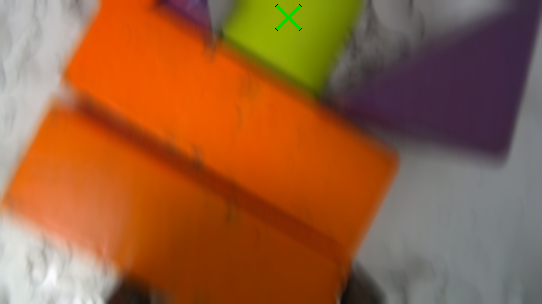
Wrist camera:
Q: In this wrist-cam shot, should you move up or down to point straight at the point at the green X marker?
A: Judging by the wrist camera, the tool tip reaches alignment with the point at the green X marker by moving up.
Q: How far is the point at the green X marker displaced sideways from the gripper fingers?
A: Seen from the wrist camera, the point at the green X marker is offset from the fingertips by 10 mm right.
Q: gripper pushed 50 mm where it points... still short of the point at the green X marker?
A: No
